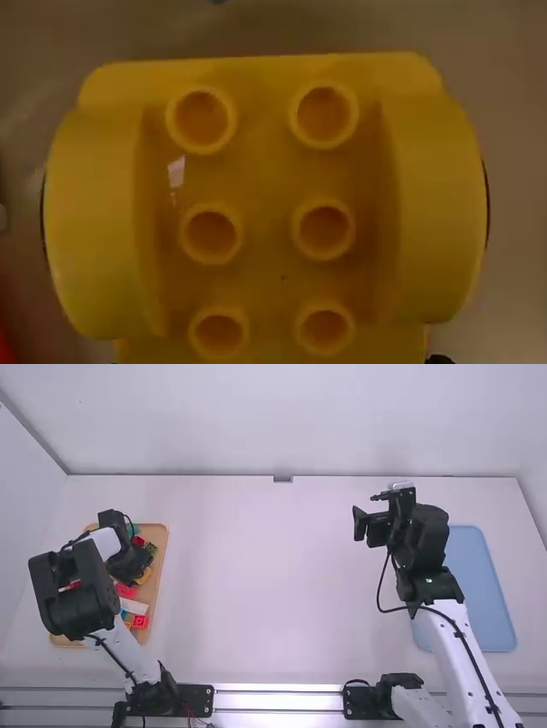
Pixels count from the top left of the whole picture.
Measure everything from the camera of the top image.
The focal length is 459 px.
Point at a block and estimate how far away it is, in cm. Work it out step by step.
Pixel: (262, 205)
Edges: (52, 275), (476, 275)
Size in pixels = 476 - 52 = 424 px
True size ≈ 5.3 cm
Distance from the camera = focal length · true size / size in pixels = 459 · 5.3 / 424 = 5.7 cm
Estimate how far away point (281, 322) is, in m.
0.067
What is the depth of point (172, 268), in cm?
6.4
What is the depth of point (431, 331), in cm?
9.6
